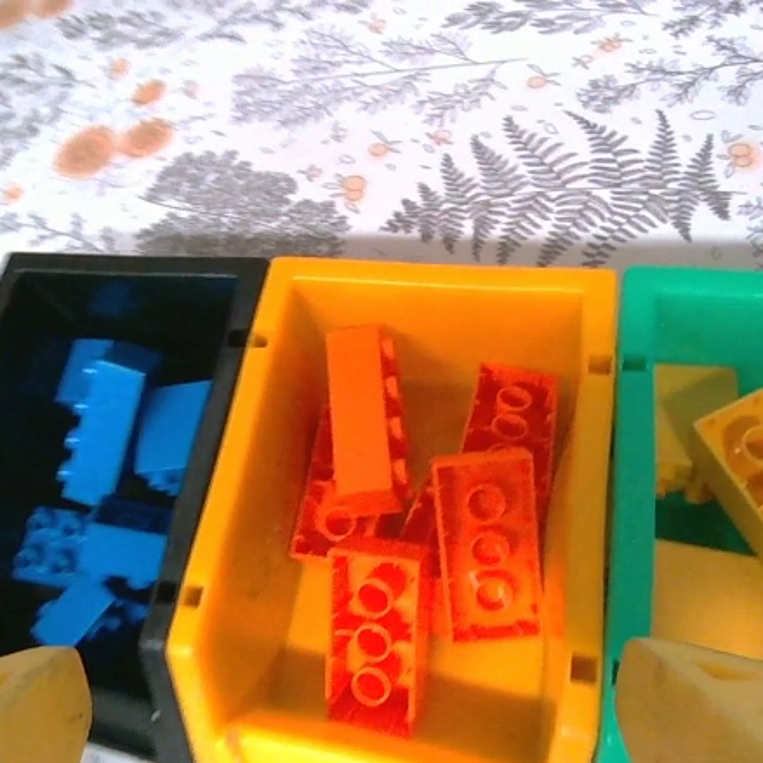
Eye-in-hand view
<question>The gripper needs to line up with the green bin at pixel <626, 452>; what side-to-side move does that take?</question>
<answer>right 80 millimetres</answer>
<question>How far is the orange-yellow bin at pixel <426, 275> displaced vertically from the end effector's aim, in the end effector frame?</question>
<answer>up 18 millimetres</answer>
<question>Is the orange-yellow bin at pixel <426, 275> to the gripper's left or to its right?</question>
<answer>right</answer>
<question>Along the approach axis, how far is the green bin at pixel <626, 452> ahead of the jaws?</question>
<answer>100 millimetres</answer>
